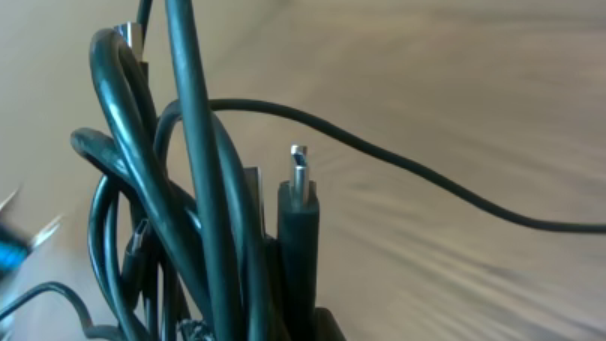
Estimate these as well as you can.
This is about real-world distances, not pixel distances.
The distance from the point at (506,328) to the point at (482,110) is 22.2 centimetres.
Looking through the camera, the point at (207,340) is about 7.5 centimetres away.
The depth at the point at (24,75) is 92.8 centimetres.
The range from the camera to the point at (84,194) is 100.7 centimetres.
